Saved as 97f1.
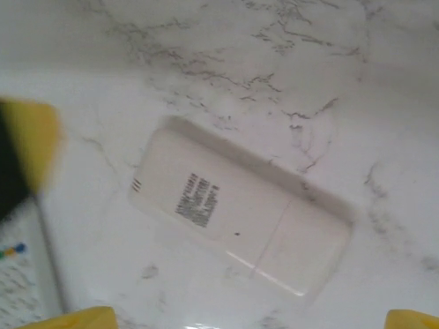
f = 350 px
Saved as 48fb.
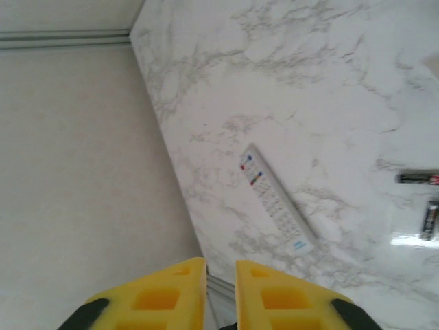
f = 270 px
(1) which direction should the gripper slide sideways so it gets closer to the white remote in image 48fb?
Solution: right
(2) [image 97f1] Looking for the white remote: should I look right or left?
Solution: left
